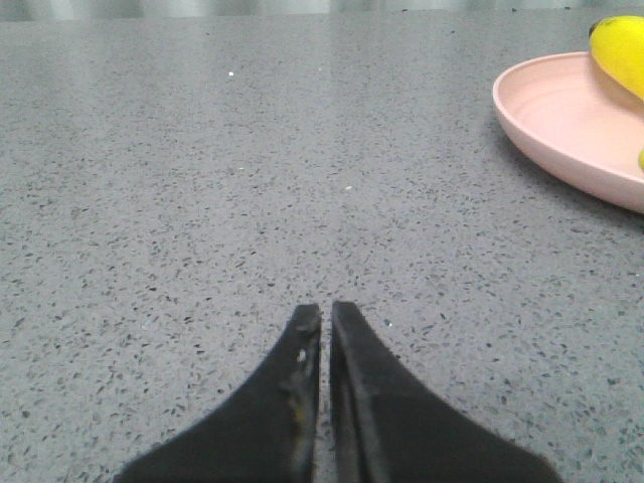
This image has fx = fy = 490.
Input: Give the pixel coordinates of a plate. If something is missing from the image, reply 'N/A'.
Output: (x=564, y=121)
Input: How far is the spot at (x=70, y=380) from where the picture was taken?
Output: Depth: 16.4 cm.
